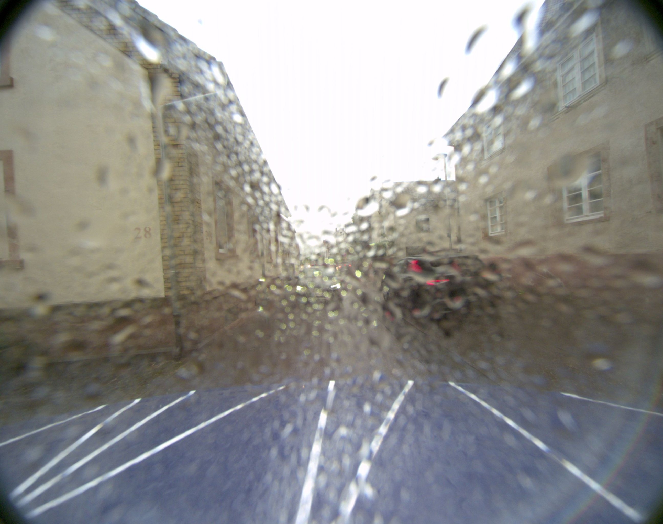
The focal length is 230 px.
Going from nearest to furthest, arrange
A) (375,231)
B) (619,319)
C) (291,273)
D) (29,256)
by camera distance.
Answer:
(29,256), (619,319), (291,273), (375,231)

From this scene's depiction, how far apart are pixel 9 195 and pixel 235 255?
402 cm

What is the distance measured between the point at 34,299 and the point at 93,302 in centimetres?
93

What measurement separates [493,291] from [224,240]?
6474mm

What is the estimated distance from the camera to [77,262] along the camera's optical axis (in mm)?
4038

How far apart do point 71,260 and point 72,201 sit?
1023 mm

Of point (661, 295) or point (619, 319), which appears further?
point (619, 319)

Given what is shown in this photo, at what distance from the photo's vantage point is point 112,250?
4.10 m

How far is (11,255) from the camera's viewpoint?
3970 mm

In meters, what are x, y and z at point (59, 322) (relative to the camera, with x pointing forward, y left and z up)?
(3.91, 4.59, -0.98)

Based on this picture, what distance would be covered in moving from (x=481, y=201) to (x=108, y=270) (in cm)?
1136

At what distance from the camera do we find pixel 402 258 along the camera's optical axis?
2136 centimetres

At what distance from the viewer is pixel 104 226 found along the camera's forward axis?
160 inches

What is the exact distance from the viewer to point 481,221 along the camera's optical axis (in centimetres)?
933

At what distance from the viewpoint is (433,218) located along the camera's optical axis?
2165 centimetres

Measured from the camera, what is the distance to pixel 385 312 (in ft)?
24.4

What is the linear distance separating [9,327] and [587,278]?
460 inches

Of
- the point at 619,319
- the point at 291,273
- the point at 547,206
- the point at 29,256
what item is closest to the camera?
the point at 29,256

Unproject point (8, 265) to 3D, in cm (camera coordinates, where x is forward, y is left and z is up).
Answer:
(396, 551, -1)

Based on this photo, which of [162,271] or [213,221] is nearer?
[162,271]

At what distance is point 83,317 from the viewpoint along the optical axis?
3929mm

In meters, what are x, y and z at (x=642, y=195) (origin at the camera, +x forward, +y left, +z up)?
(4.58, -6.10, 1.35)

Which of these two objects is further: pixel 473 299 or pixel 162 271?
pixel 473 299
